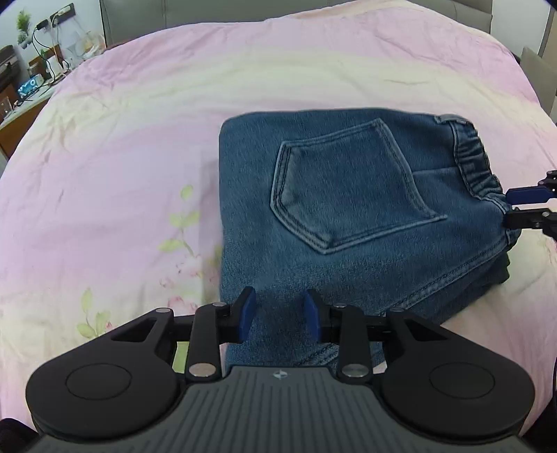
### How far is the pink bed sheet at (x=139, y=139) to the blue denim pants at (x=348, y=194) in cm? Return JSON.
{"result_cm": 35.3}

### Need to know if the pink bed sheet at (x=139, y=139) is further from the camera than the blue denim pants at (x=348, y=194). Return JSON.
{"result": true}

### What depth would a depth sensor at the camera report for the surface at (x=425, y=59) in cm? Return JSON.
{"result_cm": 59.1}

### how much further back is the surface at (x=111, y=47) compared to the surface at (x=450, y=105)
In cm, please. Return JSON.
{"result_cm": 36.4}

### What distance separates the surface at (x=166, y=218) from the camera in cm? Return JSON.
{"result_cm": 28.1}

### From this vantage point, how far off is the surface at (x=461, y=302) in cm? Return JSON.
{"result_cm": 20.7}

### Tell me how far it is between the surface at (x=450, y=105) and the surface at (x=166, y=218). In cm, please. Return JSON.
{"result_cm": 60.7}

